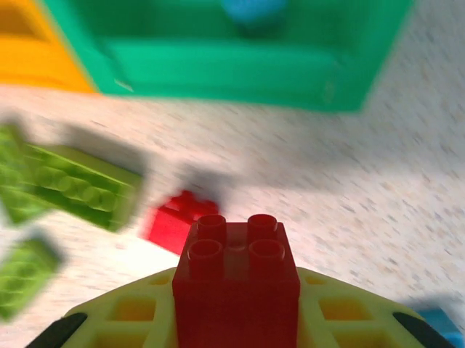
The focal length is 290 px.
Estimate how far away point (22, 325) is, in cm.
21.7
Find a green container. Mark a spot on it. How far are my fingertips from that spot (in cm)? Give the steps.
Where the fingertips would meet: at (237, 282), depth ≈ 9.3 cm
Green container: at (141, 47), depth ≈ 11.3 cm
Forward = object depth - fingertip depth = 11.3 - 9.3 = 2.0 cm
Right of the fingertips ≈ -3.8 cm
Down from the fingertips ≈ -8.7 cm
Straight-line distance = √(forward² + right² + down²) = √(2.0² + (-3.8)² + (-8.7)²) = 9.7 cm
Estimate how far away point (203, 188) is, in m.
0.169
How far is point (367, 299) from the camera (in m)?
0.068
